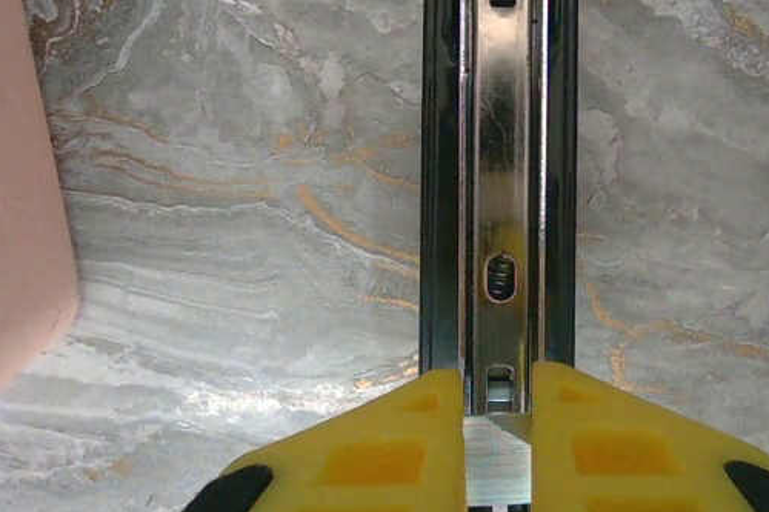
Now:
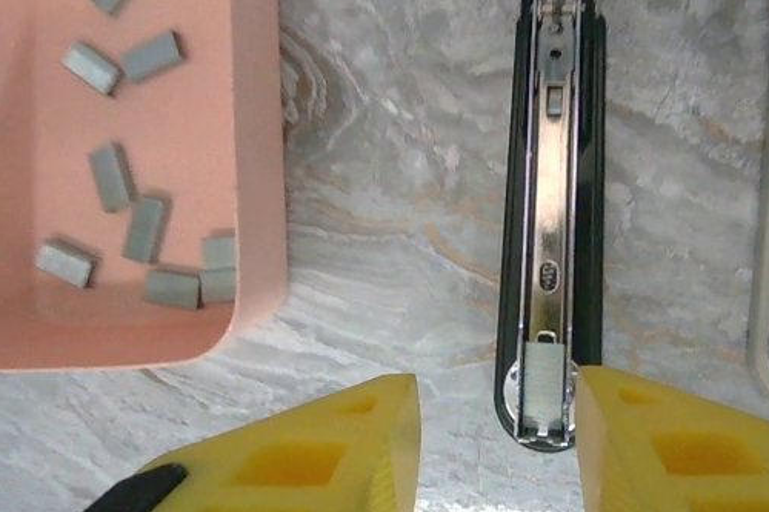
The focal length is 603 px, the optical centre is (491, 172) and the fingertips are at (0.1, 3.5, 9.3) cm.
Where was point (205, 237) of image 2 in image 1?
out of view
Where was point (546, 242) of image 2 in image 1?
[498, 224]
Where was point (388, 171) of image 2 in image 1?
[226, 101]
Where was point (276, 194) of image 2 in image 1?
[35, 142]
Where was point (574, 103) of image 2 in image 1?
out of view
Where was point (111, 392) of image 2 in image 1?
out of view
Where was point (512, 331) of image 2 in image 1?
[444, 335]
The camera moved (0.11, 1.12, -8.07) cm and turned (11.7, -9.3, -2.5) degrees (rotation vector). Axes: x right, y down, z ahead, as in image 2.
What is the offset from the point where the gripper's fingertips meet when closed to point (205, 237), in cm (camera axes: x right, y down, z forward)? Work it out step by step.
Same point in image 1: out of view, so can't triangulate
Depth ≈ 23.7 cm
Right of the camera = (x - centre x) * depth / focal length = (205 - 491) * 23.7 / 603 = -11.2 cm
Down from the camera = (y - centre y) * depth / focal length = (237 - 172) * 23.7 / 603 = 2.6 cm
From the fingertips = (right, down, depth) - fingertips = (-11.2, 2.6, 23.7) - (0.1, 3.5, 9.3) = (-11.3, -0.9, 14.4) cm
Between the fingers? no
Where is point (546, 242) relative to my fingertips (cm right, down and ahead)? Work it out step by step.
Same point in image 1: (498, 224)
Lens distortion: small
With the camera's turn undone = (498, 224) rotated by (-11.7, 9.3, 2.5) degrees = (594, 357)
Parallax in y = 357 - 242 = 115 px
Pixels from centre = 357 - 172 = 185 px
Depth = (focal length * move down - pixels from centre * move ahead) / parallax = (603 * 1.12 - 185 * (-8.07)) / 115 = (675.36 - (-1492.95)) / 115 = 2168.31 / 115 = 18.9 cm
Right of the camera = (x - centre x) * depth / focal length = (546 - 491) * 18.9 / 603 = 1.7 cm
Down from the camera = (y - centre y) * depth / focal length = (242 - 172) * 18.9 / 603 = 2.2 cm
From the fingertips = (right, down, depth) - fingertips = (1.7, 2.2, 18.9) - (0.1, 3.5, 9.3) = (1.6, -1.3, 9.6) cm
Between the fingers? no
